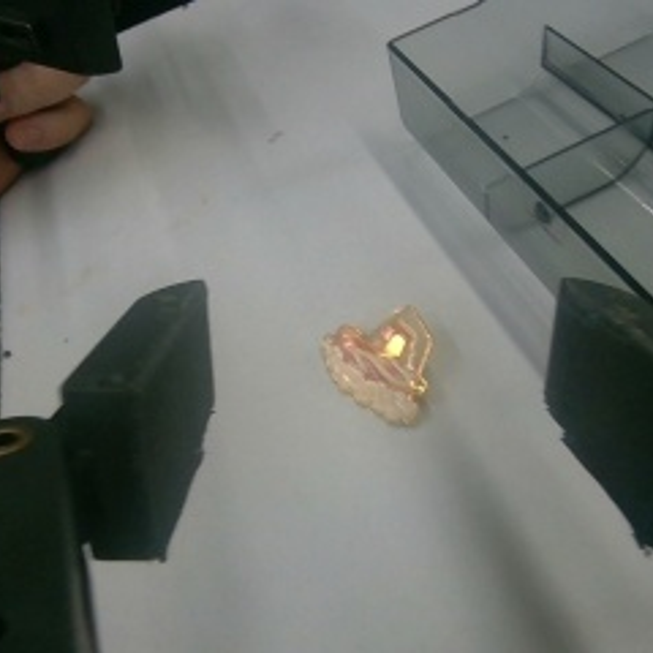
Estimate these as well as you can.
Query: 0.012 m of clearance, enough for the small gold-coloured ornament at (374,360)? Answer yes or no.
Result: no
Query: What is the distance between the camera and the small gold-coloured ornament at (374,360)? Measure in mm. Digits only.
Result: 173
